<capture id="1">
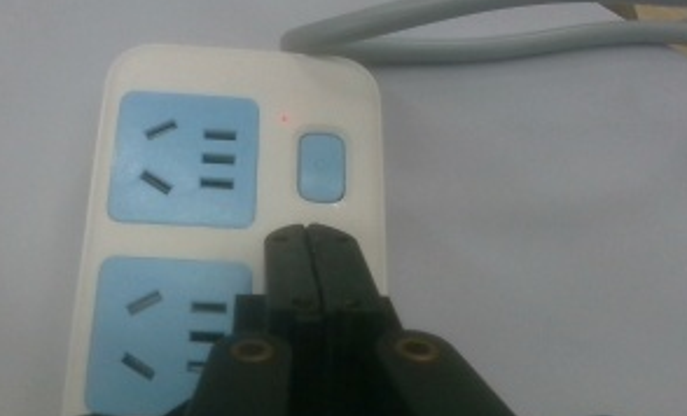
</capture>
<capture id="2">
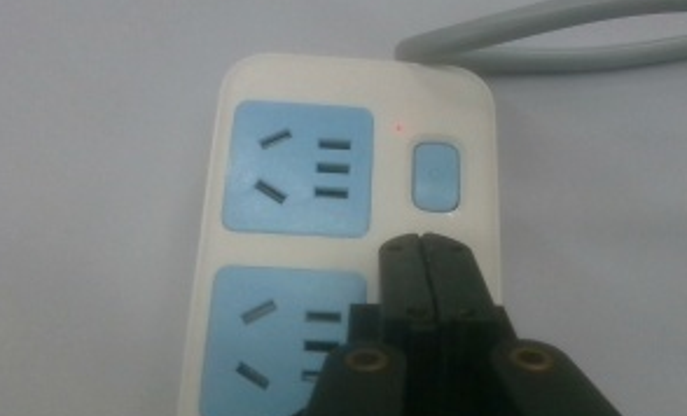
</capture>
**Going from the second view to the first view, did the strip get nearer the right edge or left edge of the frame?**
left edge

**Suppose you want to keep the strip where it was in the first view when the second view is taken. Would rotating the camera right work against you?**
no

